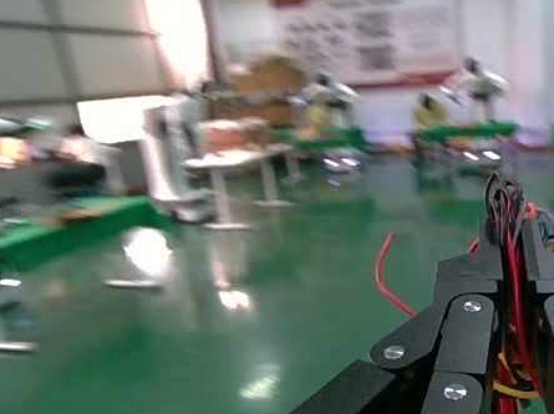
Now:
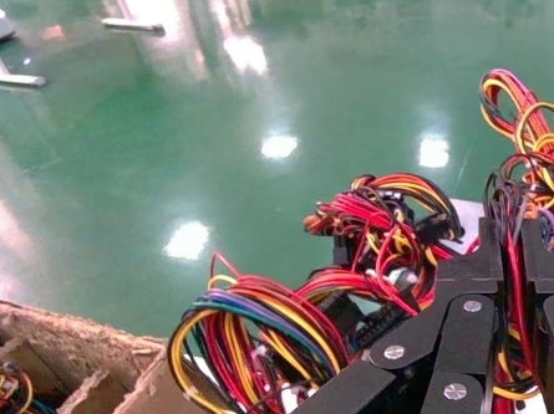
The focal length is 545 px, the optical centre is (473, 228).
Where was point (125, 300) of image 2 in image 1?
out of view
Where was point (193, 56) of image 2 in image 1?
[186, 308]
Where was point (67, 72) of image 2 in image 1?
[63, 335]
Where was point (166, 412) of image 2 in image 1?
out of view
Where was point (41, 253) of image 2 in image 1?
out of view
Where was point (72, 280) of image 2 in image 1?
out of view
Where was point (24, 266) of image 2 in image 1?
out of view
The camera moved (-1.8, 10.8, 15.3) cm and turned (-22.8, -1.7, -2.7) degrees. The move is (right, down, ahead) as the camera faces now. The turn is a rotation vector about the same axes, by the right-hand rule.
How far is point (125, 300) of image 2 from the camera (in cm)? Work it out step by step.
Same point in image 1: out of view, so can't triangulate
Depth ≈ 168.8 cm
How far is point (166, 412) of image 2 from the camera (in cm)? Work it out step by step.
Same point in image 1: out of view, so can't triangulate
Depth ≈ 39.1 cm
